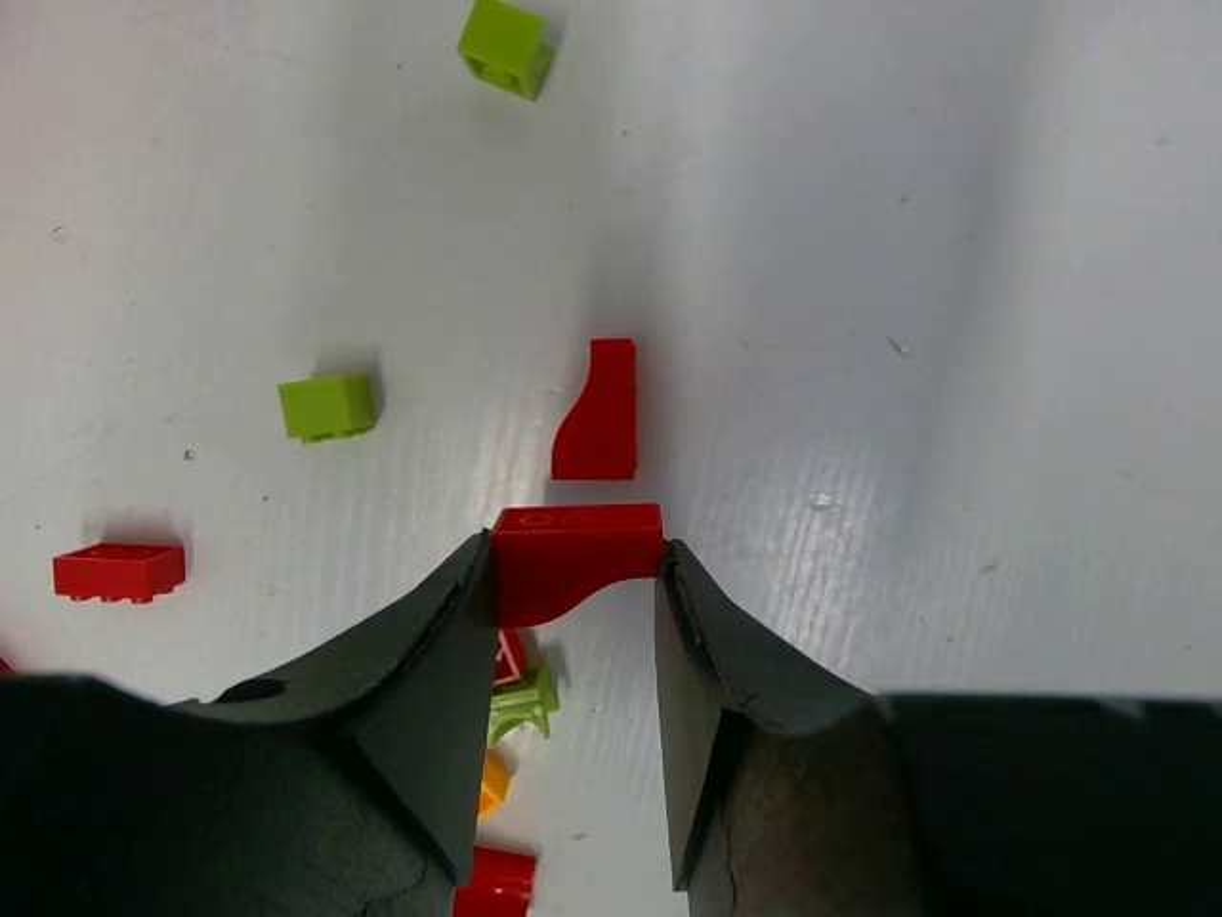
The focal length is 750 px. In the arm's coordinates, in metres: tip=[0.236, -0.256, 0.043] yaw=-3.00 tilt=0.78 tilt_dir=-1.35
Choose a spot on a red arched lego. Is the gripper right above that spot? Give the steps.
Red arched lego: pixel (596, 438)
Going straight down, the gripper lands at: (578, 552)
Gap right in the picture ≈ 0.001 m
Gap up in the picture ≈ 0.021 m
Picture right, in the arm's axes = (cos(yaw), sin(yaw)) = (cos(-3.00), sin(-3.00)) = (-0.990, -0.141)
Picture up, in the arm's axes = (-sin(yaw), cos(yaw)) = (0.141, -0.990)
Move = gap right × picture right + gap up × picture up = 0.001 × (-0.990, -0.141) + 0.021 × (0.141, -0.990) = (0.002, -0.021) m
Target = tip + move = (0.236, -0.256) + (0.002, -0.021) = (0.238, -0.277) m
Distance to move = √(0.002² + (-0.021)²) = 0.021 m
Lined up (within 0.02 m)? 0.021 ≥ 0.02, so no
